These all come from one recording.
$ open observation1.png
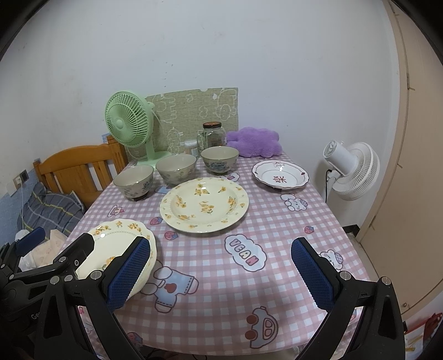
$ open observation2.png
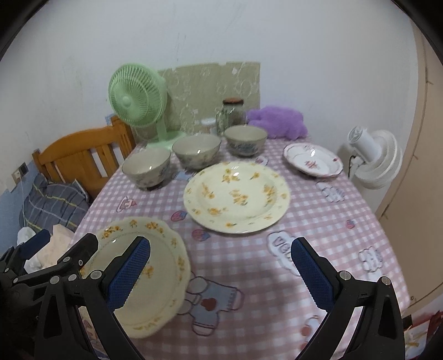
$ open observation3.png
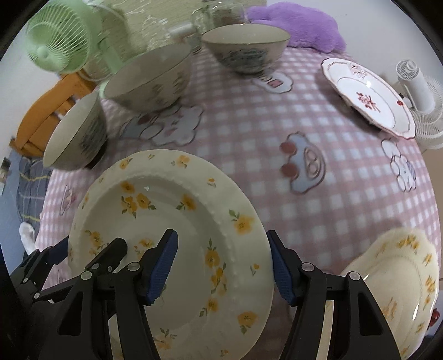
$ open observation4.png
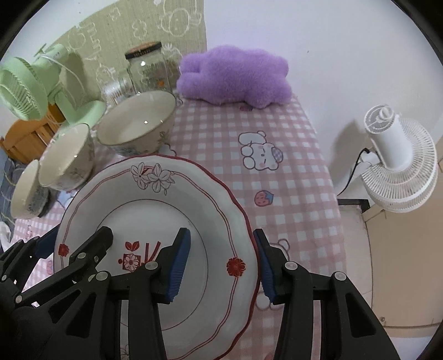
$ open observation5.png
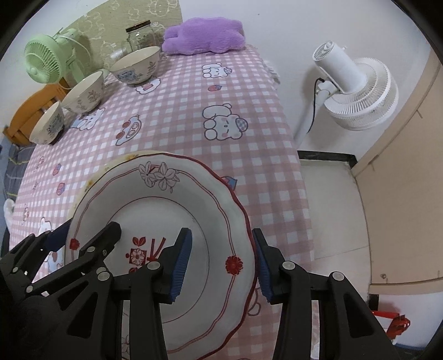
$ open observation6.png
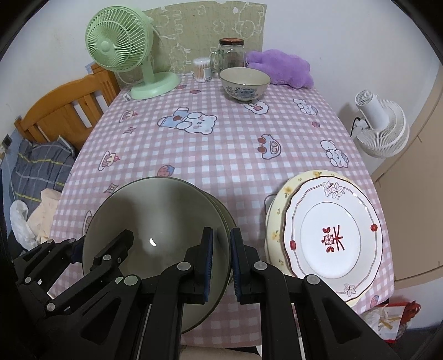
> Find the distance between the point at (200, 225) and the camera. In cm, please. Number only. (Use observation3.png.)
12.0
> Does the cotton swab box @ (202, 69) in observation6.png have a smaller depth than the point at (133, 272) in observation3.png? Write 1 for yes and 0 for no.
0
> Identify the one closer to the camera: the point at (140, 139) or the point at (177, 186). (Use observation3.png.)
point at (177, 186)
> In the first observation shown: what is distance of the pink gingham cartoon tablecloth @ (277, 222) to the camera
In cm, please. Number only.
36.1
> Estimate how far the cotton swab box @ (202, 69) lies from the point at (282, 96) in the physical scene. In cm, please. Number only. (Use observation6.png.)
24.8
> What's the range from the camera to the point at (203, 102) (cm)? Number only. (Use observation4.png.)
31.0
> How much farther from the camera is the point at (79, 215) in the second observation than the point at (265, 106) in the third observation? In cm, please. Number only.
48.7
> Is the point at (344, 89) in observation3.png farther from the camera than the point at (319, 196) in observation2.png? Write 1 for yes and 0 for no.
0
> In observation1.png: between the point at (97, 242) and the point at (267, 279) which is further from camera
point at (97, 242)
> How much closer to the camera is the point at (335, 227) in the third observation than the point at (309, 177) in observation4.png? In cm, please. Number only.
9.7
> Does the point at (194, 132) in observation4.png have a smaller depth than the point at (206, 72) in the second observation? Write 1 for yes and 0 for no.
1
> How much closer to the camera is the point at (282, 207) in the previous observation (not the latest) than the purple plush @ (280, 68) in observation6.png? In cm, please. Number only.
22.5
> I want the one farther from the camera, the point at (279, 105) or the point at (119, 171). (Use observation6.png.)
point at (279, 105)
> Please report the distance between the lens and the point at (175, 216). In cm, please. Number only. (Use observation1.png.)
34.8
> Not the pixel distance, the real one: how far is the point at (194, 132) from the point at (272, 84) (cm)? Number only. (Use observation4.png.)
16.9
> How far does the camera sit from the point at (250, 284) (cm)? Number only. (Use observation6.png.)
7.0
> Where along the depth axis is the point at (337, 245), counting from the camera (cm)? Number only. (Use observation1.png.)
28.1
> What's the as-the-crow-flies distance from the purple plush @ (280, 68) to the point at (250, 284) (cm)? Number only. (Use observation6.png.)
56.0
